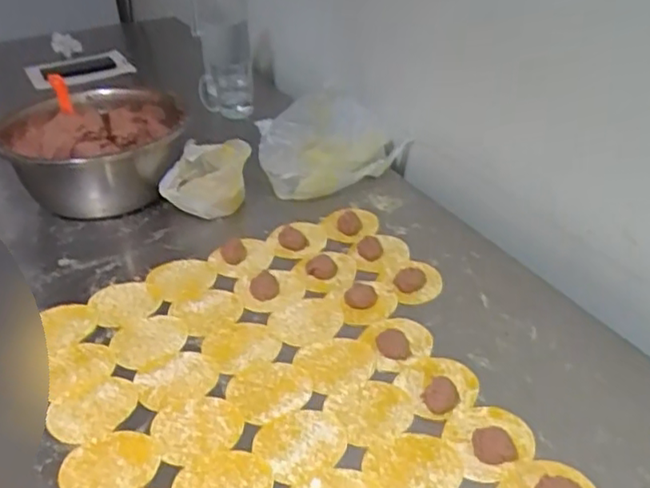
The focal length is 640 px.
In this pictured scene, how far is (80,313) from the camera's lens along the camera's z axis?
2.500 feet

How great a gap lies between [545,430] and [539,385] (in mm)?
56

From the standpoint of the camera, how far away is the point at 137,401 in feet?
2.14

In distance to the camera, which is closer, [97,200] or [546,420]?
[546,420]

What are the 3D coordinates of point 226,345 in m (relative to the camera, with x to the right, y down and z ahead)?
(-0.111, 0.114, 0.722)

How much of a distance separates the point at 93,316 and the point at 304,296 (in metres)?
0.25

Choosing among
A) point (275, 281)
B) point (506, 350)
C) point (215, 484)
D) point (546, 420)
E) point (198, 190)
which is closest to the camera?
point (215, 484)

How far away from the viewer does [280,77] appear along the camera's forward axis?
60.87 inches

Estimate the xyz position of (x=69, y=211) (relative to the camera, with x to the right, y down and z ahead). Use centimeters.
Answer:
(-38.0, -4.8, 95.4)

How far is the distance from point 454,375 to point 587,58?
367 millimetres

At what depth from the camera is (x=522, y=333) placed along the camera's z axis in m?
0.72

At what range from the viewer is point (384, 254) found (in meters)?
0.84

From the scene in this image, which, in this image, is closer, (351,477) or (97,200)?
(351,477)

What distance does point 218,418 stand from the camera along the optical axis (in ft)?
2.08

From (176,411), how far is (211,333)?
4.57 inches

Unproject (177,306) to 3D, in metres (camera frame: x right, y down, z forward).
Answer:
(-0.180, 0.076, 0.781)

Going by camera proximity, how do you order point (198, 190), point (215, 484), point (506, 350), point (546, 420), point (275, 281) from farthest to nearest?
point (198, 190) → point (275, 281) → point (506, 350) → point (546, 420) → point (215, 484)

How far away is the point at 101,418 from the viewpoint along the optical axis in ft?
2.10

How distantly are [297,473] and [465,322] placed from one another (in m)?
0.28

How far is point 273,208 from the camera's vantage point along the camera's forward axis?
3.367 ft

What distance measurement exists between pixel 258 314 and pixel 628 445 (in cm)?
41.0

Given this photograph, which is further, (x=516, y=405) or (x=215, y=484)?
(x=516, y=405)

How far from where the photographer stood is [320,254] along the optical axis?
0.85 meters
